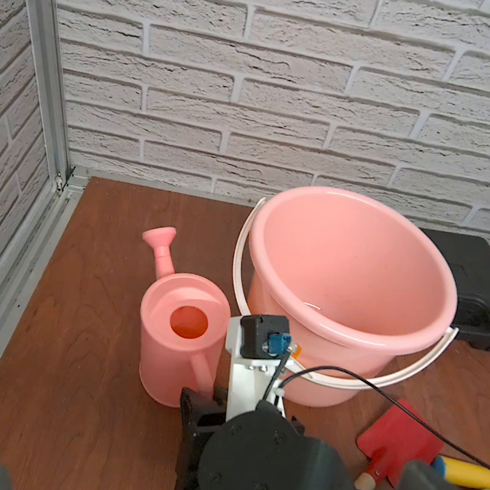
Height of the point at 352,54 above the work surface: 24.1 centimetres.
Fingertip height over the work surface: 35.9 centimetres.
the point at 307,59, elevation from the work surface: 22.2 centimetres.
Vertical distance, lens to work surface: 46.2 centimetres.
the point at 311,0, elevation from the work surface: 29.6 centimetres.
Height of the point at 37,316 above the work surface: 0.0 centimetres.
